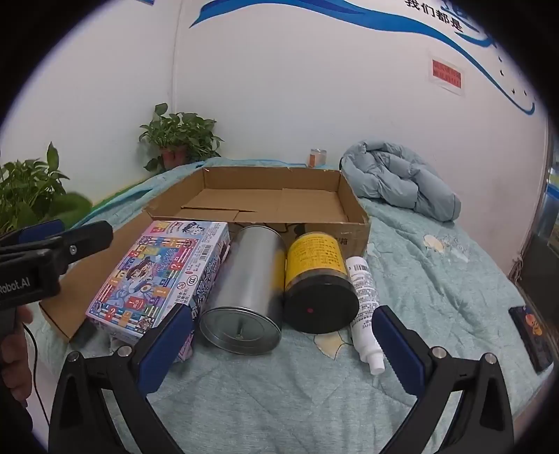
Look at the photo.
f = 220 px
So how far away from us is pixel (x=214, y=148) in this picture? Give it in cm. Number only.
112.2
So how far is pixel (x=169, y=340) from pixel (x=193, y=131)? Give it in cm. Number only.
112.5
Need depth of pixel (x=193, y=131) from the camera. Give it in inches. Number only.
36.8
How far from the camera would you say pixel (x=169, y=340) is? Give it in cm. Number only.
8.1
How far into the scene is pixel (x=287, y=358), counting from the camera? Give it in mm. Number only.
208
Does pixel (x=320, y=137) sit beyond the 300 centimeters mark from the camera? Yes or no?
no
